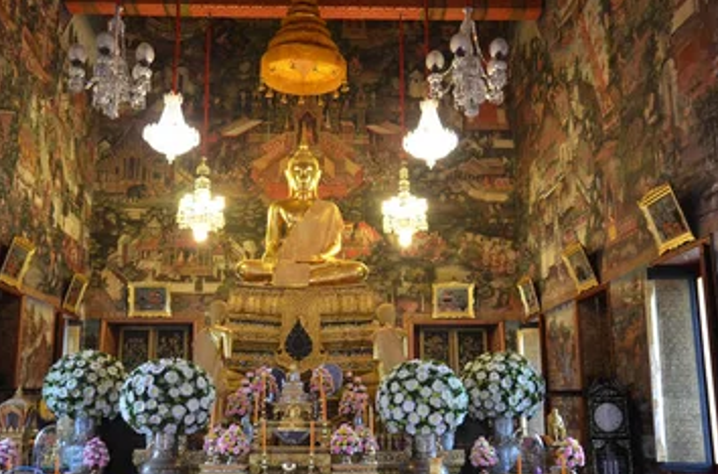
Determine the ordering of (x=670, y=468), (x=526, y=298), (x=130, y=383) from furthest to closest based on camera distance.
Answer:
(x=526, y=298), (x=670, y=468), (x=130, y=383)

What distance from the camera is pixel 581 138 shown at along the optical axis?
10311 millimetres

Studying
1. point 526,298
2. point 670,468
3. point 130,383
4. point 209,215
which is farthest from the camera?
point 526,298

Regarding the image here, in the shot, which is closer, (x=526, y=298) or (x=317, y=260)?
(x=317, y=260)

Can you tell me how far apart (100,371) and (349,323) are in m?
3.05

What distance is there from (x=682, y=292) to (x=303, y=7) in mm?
5957

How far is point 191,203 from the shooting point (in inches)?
357

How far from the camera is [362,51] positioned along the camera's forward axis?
13900mm

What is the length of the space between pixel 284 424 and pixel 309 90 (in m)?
5.48

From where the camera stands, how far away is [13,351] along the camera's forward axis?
9183mm

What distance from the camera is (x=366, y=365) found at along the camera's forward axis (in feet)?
27.4

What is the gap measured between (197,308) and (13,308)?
3.69m

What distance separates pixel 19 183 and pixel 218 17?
17.2 ft

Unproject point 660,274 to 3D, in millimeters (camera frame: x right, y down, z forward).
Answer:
(3183, 400, 7910)

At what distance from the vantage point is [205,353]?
7.67 metres

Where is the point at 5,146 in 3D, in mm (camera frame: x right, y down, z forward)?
(-4397, -1119, 9141)

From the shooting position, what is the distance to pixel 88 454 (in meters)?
6.39

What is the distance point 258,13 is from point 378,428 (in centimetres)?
743

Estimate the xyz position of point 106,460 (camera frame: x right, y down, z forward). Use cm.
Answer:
(-224, 199, 650)

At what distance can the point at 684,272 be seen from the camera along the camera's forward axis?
7908 millimetres

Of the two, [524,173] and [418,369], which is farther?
[524,173]

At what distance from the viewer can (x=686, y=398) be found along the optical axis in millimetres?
7641
